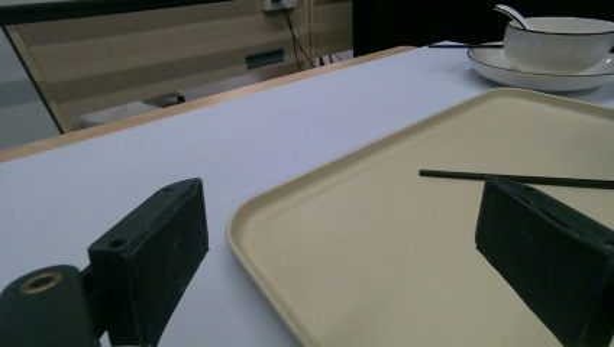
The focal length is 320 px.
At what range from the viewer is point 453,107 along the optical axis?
335mm

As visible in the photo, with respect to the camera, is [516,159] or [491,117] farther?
[491,117]

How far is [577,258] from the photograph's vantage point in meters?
0.06

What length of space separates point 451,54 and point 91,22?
1.15 metres

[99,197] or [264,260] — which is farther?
[99,197]

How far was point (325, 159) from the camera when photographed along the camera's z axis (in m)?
0.28

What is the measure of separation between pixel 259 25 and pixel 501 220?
1.46 m

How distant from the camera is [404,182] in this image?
245 millimetres

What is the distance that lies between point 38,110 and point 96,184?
107.3 centimetres

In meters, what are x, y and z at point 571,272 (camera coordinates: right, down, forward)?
(0.055, 0.020, 0.065)

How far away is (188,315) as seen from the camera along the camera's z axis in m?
0.16

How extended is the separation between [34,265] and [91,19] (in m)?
1.18

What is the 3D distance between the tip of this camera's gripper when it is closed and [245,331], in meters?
0.09

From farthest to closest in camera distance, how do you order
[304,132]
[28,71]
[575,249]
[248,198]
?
1. [28,71]
2. [304,132]
3. [248,198]
4. [575,249]

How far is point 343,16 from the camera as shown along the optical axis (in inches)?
61.43

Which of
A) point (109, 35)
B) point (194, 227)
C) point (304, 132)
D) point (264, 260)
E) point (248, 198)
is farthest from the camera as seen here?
point (109, 35)

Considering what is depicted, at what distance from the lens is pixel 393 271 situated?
7.01 inches

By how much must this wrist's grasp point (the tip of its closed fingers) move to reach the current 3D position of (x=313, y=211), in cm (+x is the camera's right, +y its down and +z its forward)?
(-0.5, 2.0, 11.0)

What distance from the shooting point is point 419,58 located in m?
0.55

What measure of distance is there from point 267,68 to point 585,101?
1.31 meters

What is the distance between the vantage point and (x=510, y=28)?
381 millimetres

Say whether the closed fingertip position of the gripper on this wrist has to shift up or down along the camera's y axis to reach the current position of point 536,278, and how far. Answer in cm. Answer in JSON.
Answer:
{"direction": "down", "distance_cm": 1.8}

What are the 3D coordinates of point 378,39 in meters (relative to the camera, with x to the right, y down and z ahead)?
(0.310, -0.583, 1.360)

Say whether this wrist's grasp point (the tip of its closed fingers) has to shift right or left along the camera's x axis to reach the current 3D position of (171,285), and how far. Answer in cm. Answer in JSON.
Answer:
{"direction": "left", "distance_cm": 4.1}

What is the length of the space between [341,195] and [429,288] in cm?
9.1

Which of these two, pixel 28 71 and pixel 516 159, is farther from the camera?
pixel 28 71

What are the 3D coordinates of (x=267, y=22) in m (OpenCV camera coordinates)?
(-0.176, -0.666, 1.375)
